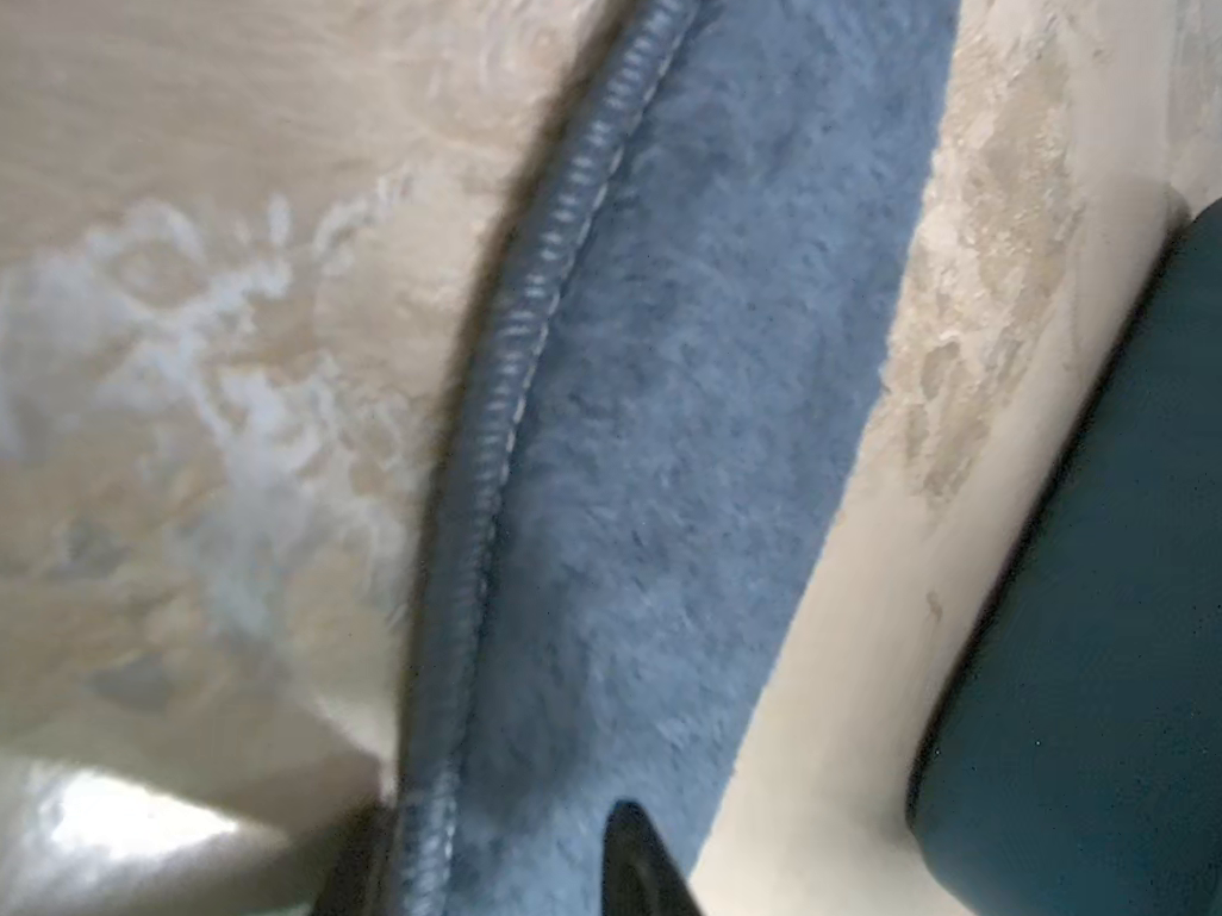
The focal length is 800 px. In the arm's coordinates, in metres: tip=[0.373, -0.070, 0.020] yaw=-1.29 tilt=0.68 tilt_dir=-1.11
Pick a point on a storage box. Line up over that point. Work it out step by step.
Storage box: at (1194, 580)
Where the gripper would land: (507, 834)
Gap right in the picture ≈ 0.190 m
Gap up in the picture ≈ -0.031 m (measured parallel to the ground, though from here the point appears above the landing spot)
Picture right, in the arm's axes = (cos(yaw), sin(yaw)) = (cos(-1.29), sin(-1.29)) = (0.277, -0.961)
Picture up, in the arm's axes = (-sin(yaw), cos(yaw)) = (0.961, 0.277)
Move = gap right × picture right + gap up × picture up = 0.190 × (0.277, -0.961) + (-0.031) × (0.961, 0.277) = (0.023, -0.191) m
Goal = tip + move = (0.373, -0.070) + (0.023, -0.191) = (0.396, -0.261) m
Length of the move = √(0.023² + (-0.191)²) = 0.192 m
Already lined up (within 0.02 m)? 0.192 ≥ 0.02, so no
